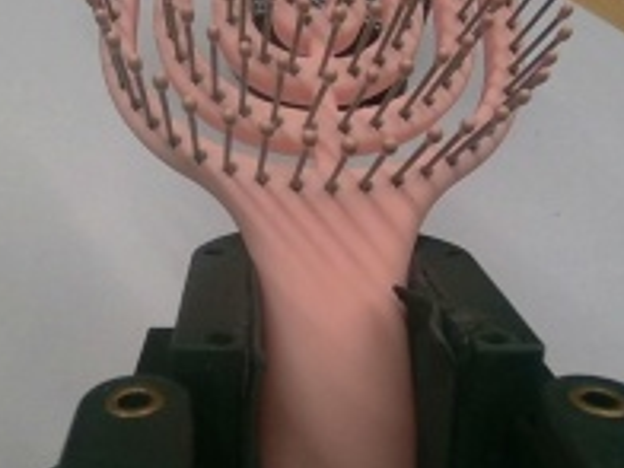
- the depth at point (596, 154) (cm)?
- 31.4 centimeters, roughly.
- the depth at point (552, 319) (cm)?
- 23.9 centimeters, roughly.
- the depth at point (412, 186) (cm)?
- 9.4 centimeters, roughly.
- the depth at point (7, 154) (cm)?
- 25.0 centimeters, roughly.
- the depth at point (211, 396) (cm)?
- 7.3 centimeters, roughly.
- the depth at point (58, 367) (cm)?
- 19.4 centimeters, roughly.
